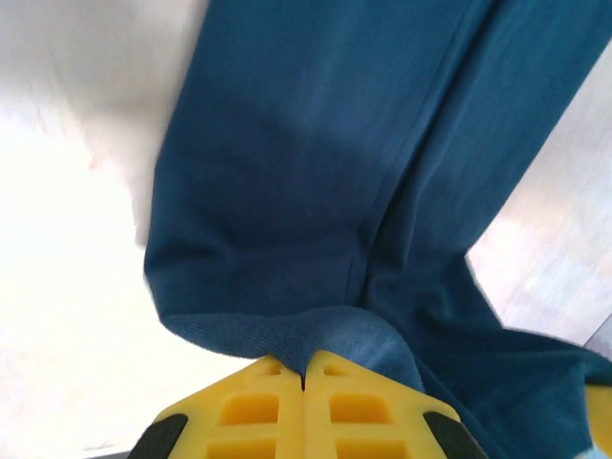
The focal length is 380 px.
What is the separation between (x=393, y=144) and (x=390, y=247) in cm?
5.8

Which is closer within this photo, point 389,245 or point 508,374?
point 508,374

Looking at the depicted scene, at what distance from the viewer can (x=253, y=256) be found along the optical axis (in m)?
0.17

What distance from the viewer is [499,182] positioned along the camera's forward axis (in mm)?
229

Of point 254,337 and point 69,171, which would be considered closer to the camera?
point 254,337

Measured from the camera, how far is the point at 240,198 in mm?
150

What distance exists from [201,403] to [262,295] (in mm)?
103

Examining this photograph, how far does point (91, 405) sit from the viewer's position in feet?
0.58

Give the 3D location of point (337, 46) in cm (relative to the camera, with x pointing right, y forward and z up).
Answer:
(1.3, 13.7, 6.8)

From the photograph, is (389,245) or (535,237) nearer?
(389,245)

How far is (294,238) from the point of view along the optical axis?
174 mm

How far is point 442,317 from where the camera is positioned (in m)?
0.21

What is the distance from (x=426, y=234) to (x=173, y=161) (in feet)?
0.49

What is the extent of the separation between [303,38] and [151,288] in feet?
0.37

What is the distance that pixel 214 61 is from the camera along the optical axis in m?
0.12

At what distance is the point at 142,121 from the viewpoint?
124 mm

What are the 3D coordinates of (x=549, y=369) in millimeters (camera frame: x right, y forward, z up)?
(109, 162, -61)

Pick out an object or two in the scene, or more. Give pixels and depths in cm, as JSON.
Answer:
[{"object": "cloth", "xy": [316, 191], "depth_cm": 16.6}]
